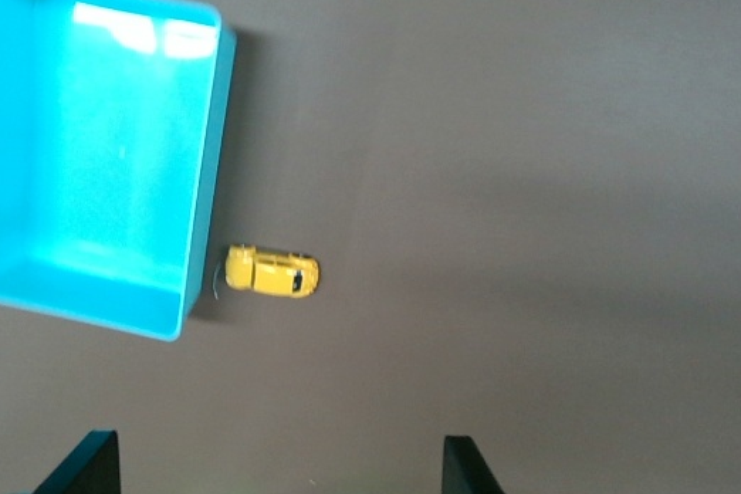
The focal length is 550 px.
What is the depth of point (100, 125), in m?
0.610
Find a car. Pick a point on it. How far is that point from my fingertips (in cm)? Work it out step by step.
Where the fingertips would meet: pixel (282, 466), depth ≈ 16.4 cm
Car: pixel (273, 273), depth ≈ 60.7 cm
Ahead = object depth - fingertip depth = 60.7 - 16.4 = 44.3 cm
Right of the fingertips ≈ -3.8 cm
Down from the fingertips ≈ -4.6 cm
Distance = √(ahead² + right² + down²) = √(44.3² + (-3.8)² + (-4.6)²) = 44.7 cm
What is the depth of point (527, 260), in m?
0.608
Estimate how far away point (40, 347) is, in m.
0.695
